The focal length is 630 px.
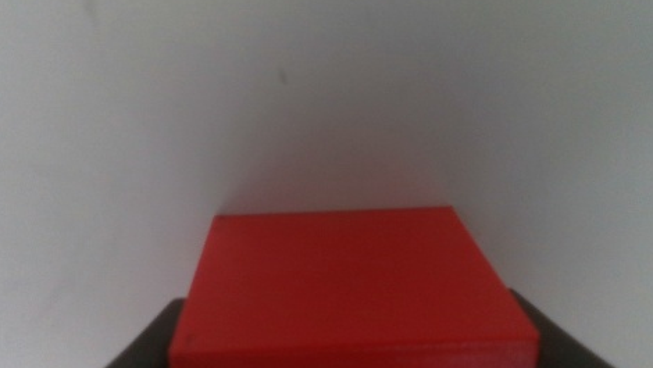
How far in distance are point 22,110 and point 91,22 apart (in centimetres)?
2.1

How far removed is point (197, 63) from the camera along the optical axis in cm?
11.9

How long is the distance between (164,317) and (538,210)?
0.256ft

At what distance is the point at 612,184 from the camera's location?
0.430 feet

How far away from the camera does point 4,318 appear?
0.432ft

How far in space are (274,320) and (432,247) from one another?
3.7 centimetres

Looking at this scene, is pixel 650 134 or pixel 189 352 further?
pixel 650 134

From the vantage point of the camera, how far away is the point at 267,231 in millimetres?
123

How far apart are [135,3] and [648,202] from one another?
4.33 inches

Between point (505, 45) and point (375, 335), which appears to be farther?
point (505, 45)

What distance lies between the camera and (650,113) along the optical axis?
0.417ft

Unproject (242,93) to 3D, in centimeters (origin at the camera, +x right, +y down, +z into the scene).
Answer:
(-1.6, -1.7, 12.2)

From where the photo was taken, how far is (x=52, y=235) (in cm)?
12.7

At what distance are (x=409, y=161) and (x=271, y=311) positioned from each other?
4.8 centimetres

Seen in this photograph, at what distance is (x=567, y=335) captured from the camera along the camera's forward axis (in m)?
0.098

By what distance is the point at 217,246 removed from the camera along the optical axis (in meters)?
0.116

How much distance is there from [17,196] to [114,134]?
0.023 metres

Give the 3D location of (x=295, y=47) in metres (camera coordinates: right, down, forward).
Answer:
(-0.006, -0.026, 0.120)

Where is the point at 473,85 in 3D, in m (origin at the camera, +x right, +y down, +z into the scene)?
(0.029, -0.019, 0.124)

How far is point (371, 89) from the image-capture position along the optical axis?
0.123 meters
